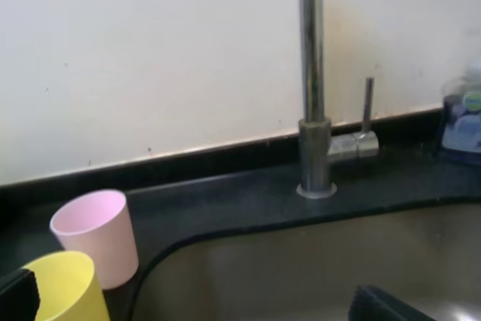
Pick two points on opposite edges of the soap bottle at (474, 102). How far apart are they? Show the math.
Physical size ≈ 12.5 cm
Opposite edges: (474, 59), (474, 163)
Apparent size = 163 − 59 = 104 px
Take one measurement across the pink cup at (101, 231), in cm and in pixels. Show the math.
Physical size ≈ 9.7 cm
Opposite edges: (76, 199), (134, 271)
Apparent size = √((134 − 76)² + (271 − 199)²) = 92 px
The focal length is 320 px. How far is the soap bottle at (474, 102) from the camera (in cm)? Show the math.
Depth = focal length × physical size ÷ apparent size = 320 × 12.5 ÷ 104 = 38.5 cm
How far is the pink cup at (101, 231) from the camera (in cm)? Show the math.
Depth = focal length × physical size ÷ apparent size = 320 × 9.7 ÷ 92 = 33.7 cm
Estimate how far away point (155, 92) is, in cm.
47.4
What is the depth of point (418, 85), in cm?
45.6
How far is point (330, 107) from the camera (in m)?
0.475
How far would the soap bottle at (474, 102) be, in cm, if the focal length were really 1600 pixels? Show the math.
Depth = focal length × physical size ÷ apparent size = 1600 × 12.5 ÷ 104 = 192.3 cm
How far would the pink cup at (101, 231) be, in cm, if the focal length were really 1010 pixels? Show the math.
Depth = focal length × physical size ÷ apparent size = 1010 × 9.7 ÷ 92 = 106.5 cm
